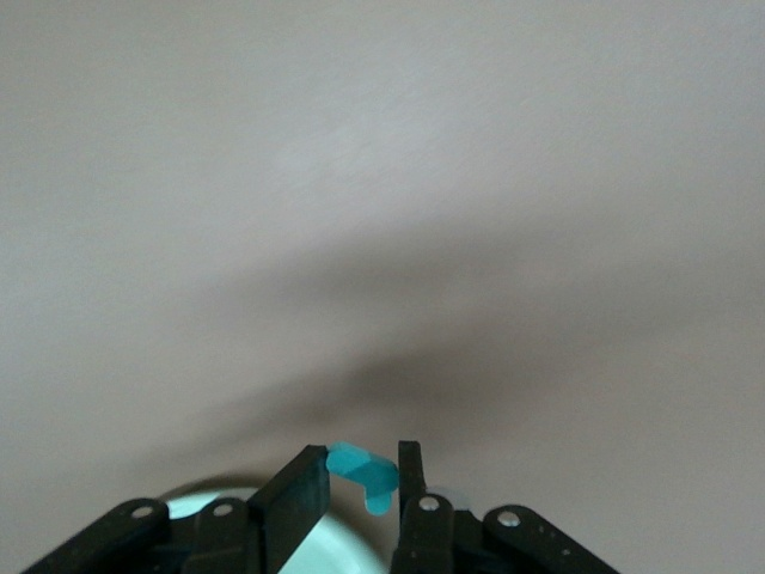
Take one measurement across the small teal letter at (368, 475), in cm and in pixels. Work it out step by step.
True size ≈ 2.5 cm
Edges: (337, 443), (391, 498)
Size in pixels = √((391 − 337)² + (498 − 443)²) = 77 px
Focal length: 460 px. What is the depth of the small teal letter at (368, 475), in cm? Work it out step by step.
Depth = focal length × true size ÷ size in pixels = 460 × 2.5 ÷ 77 = 14.9 cm
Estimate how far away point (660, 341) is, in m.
0.265
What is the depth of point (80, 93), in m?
0.231
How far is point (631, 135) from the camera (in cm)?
24.3
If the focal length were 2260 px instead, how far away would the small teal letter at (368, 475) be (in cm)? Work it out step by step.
Depth = focal length × true size ÷ size in pixels = 2260 × 2.5 ÷ 77 = 73.4 cm
